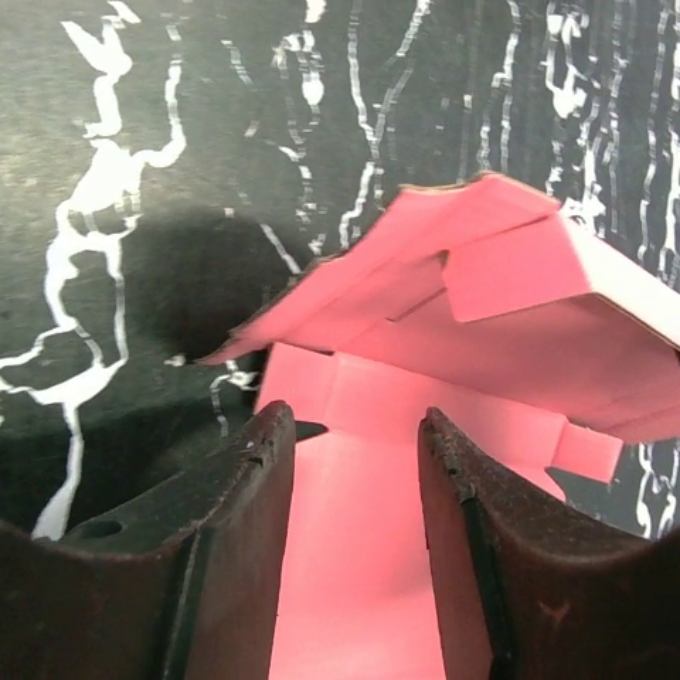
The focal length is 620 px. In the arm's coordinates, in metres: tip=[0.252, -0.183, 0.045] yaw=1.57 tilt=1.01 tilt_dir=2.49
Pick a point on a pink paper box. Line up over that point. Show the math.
Pink paper box: pixel (480, 315)
Spot straight below the gripper: (282, 399)
Offset right in the picture ≈ 0.010 m
Offset up in the picture ≈ 0.027 m
Picture right, in the arm's axes = (cos(yaw), sin(yaw)) = (cos(1.57), sin(1.57)) = (0.001, 1.000)
Picture up, in the arm's axes = (-sin(yaw), cos(yaw)) = (-1.000, 0.001)
Move = offset right · picture right + offset up · picture up = 0.010 · (0.001, 1.000) + 0.027 · (-1.000, 0.001) = (-0.027, 0.010) m
Target = tip + move = (0.252, -0.183) + (-0.027, 0.010) = (0.225, -0.173) m
Distance to move = √((-0.027)² + 0.010²) = 0.029 m
Lined up to begin with (within 0.02 m)? 0.029 ≥ 0.02, so no
